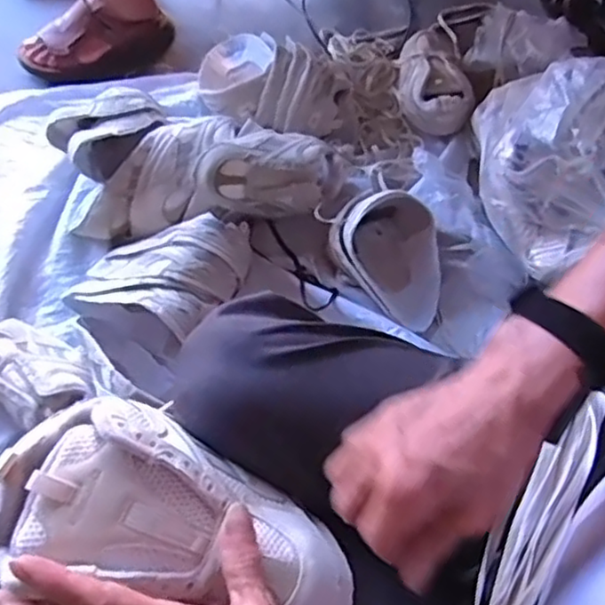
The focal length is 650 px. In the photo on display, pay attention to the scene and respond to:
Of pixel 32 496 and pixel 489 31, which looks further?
pixel 489 31

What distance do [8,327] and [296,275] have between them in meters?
0.408

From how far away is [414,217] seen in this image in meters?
1.013

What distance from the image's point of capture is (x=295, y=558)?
1.344 feet

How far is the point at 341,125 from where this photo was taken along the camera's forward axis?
1.109 metres

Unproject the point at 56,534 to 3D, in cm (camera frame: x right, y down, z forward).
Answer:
(-13.3, 12.7, 39.4)

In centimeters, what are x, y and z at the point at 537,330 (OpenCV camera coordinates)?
(13.1, 1.5, 35.3)

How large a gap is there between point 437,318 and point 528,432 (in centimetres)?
68.6

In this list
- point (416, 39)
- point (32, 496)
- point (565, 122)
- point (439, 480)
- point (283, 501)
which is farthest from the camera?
point (416, 39)

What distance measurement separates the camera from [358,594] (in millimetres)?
444

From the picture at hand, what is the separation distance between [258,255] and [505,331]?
28.37 inches

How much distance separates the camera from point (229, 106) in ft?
3.652

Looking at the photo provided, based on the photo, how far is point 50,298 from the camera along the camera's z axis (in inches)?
42.01

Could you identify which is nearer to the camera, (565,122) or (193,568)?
(193,568)

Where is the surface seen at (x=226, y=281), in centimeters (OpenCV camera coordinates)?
(-10.5, -3.3, 96.5)

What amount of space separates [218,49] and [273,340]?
934 mm

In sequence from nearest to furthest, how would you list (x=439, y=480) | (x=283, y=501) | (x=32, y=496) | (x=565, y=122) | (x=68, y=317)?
(x=439, y=480) → (x=32, y=496) → (x=283, y=501) → (x=565, y=122) → (x=68, y=317)

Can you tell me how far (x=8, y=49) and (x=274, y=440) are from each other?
1114 millimetres

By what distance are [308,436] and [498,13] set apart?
1117 mm

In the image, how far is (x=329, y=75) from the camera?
108.1cm

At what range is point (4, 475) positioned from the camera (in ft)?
1.355

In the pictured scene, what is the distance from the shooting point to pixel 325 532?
0.451 m

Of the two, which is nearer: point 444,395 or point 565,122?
point 444,395
